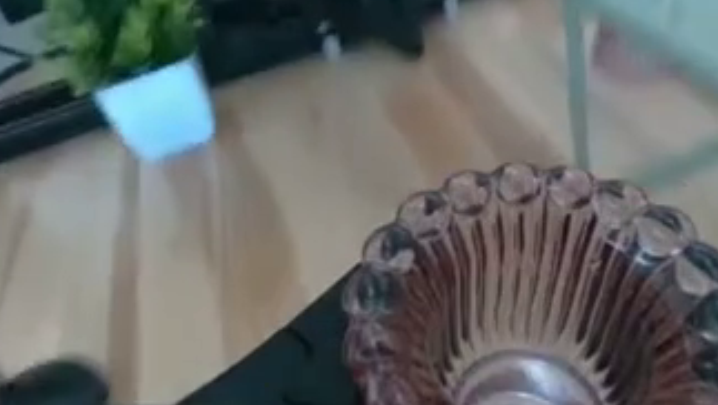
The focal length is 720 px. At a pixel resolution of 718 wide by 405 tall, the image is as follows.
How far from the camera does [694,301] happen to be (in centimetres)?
7.8

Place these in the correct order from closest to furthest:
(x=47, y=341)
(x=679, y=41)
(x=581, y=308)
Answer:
(x=581, y=308) → (x=679, y=41) → (x=47, y=341)

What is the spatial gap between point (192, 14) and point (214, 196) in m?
0.12

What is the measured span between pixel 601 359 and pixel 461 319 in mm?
19

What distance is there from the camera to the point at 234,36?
594 millimetres

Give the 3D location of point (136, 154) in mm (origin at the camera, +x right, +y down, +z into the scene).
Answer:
(-158, -36, 544)

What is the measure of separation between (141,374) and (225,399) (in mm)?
336

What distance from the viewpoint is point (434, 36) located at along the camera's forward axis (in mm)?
561

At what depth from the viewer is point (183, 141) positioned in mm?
526

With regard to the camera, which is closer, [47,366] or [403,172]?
[47,366]

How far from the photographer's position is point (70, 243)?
0.48 m

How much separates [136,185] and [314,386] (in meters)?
0.47

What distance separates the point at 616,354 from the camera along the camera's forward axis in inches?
3.57

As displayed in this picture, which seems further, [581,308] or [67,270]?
[67,270]

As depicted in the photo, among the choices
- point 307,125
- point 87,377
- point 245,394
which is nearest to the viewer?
point 245,394

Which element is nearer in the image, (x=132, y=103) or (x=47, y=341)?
(x=47, y=341)

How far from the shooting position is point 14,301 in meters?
0.45

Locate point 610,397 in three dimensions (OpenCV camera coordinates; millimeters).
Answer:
(31, 24, 89)

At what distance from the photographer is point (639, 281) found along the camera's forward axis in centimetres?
8.5

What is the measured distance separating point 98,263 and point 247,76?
0.20 m

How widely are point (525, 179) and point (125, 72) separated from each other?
437 mm

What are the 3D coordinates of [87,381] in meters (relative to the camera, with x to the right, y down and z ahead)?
(-0.129, 0.086, 0.375)

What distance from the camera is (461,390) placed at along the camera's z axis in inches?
3.55
